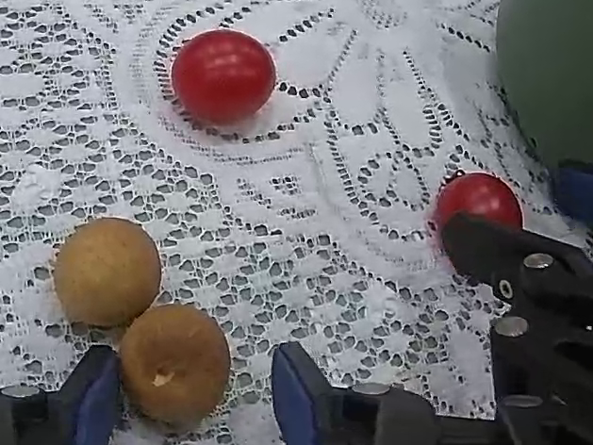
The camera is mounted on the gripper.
Prompt: How about the small red tomato seen at <220, 73>, does it exceed 1 cm across? Yes or no?
Response: Yes

Prompt: Measure how far the small red tomato seen at <220, 73> and the small tan round fruit seen at <177, 362> are from each other.
Response: 9.4 cm

